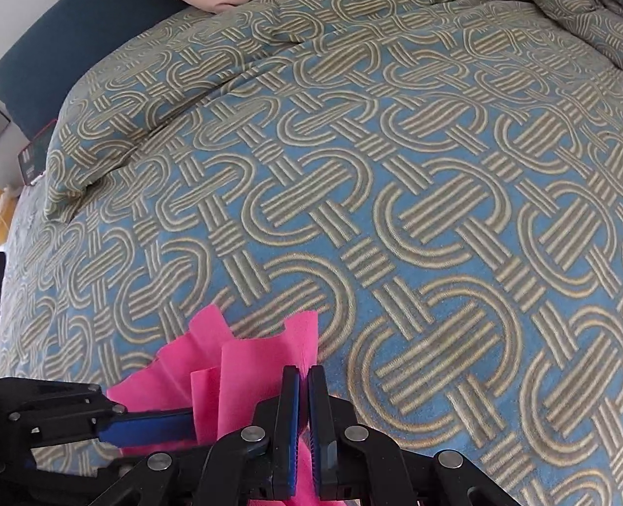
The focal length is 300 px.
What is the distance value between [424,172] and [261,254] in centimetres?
10.9

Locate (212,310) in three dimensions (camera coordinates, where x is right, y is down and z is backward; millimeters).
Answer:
(-53, 30, -153)

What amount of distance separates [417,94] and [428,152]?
73mm

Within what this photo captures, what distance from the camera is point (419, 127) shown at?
0.627ft

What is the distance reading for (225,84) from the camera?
0.904 feet

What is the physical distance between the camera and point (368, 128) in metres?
0.201

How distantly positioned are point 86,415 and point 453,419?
0.549 ft

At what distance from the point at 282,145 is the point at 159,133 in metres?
0.153

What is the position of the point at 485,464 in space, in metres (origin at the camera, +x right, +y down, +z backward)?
(0.077, 0.088, -0.090)

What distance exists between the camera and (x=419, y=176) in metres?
0.170

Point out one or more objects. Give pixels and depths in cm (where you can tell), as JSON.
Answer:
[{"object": "bedspread", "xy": [400, 195], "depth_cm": 16.7}, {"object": "pants", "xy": [252, 368], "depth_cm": 12.5}, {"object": "dark blue pillow", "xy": [66, 48]}]

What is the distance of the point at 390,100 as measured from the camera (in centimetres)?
21.2

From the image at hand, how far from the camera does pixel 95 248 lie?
0.702 feet

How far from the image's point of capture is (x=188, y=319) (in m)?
0.159

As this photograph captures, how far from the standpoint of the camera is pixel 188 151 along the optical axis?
23.8cm

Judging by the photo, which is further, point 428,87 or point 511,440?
point 428,87
